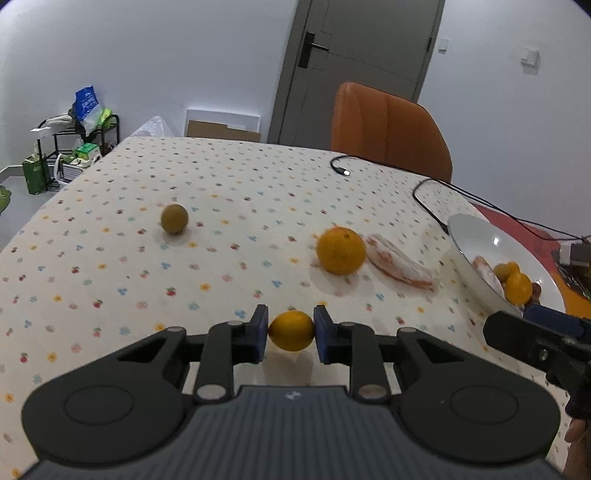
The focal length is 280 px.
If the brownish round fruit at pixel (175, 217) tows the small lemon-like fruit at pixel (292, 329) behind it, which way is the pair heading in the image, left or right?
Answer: left
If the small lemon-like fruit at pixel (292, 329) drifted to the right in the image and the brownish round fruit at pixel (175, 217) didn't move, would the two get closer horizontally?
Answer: no
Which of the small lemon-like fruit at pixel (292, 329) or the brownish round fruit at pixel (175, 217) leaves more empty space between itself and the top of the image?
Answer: the small lemon-like fruit
